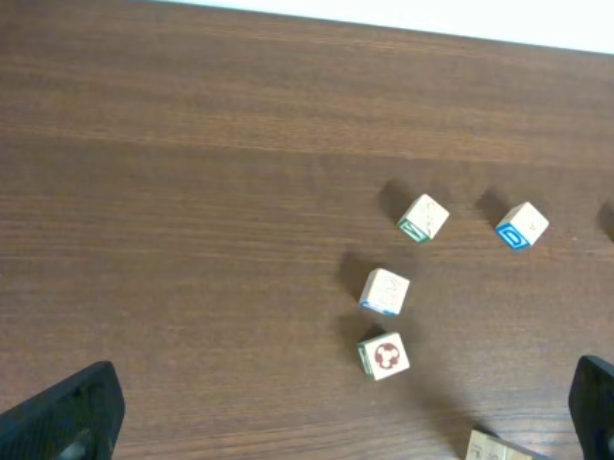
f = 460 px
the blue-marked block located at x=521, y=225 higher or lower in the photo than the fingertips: higher
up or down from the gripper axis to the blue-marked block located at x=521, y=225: down
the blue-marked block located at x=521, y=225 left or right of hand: right
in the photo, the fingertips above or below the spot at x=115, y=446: above
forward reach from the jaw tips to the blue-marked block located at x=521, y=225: 312 mm
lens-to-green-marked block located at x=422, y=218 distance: 409 mm
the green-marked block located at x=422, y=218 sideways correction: 65 mm right
